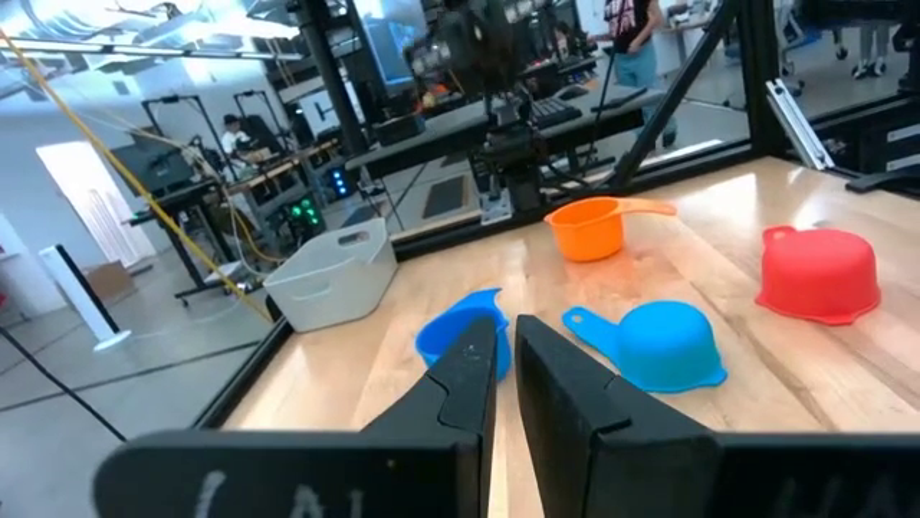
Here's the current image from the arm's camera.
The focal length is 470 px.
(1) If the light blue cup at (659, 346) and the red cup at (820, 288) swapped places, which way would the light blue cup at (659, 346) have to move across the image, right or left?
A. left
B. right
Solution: B
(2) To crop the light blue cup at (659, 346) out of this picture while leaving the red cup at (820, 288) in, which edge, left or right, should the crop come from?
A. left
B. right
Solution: A
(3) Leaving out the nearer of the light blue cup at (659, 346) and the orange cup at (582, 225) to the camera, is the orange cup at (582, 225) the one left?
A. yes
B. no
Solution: A
